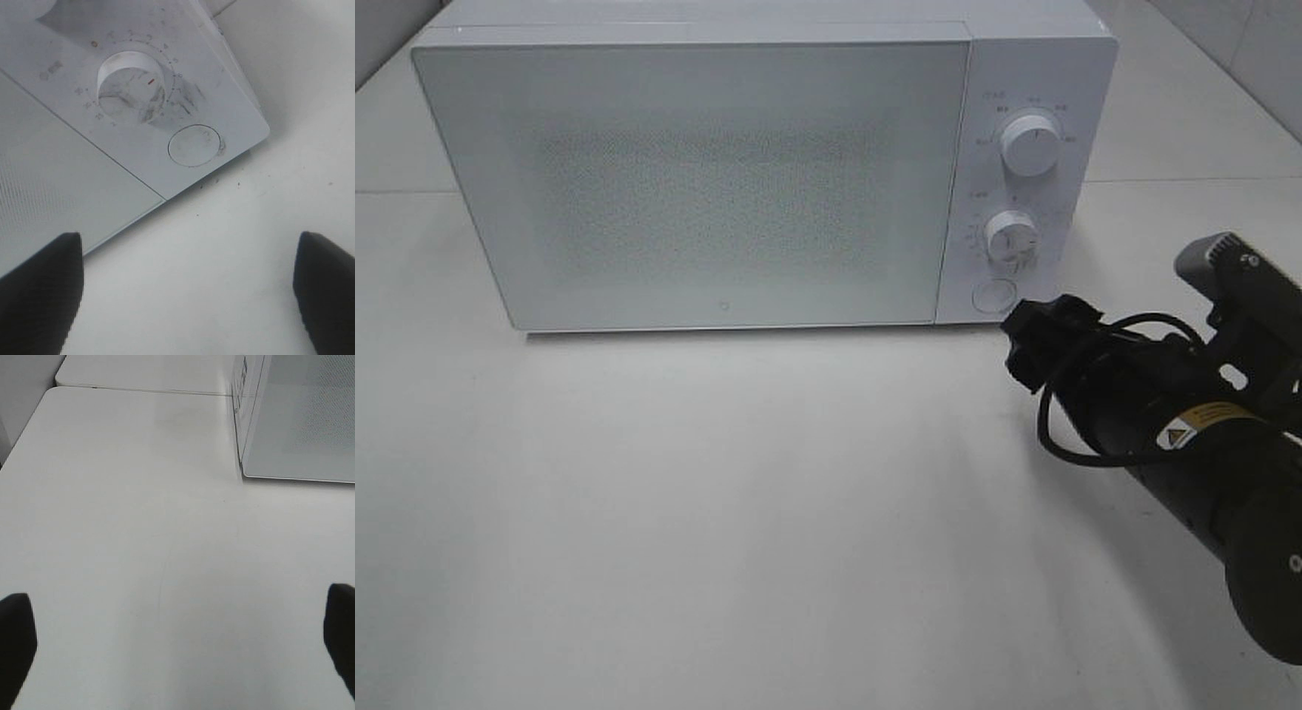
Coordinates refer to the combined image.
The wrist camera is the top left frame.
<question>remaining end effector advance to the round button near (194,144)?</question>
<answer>~134 mm</answer>
